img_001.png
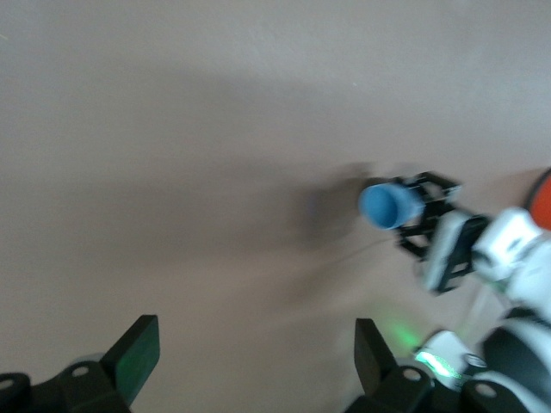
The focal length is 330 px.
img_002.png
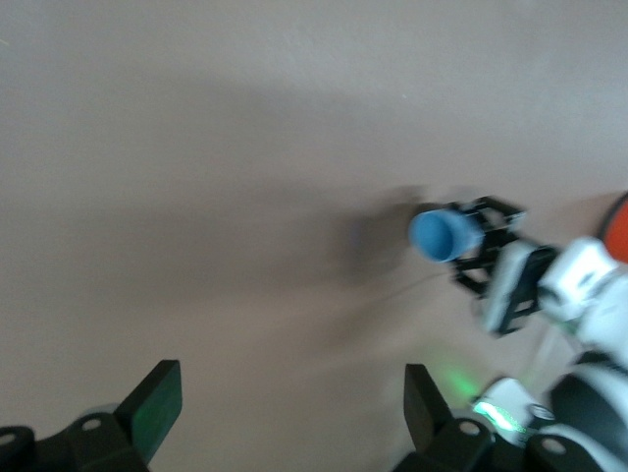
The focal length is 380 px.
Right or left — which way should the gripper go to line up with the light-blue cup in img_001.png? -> right
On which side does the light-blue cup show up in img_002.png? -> right
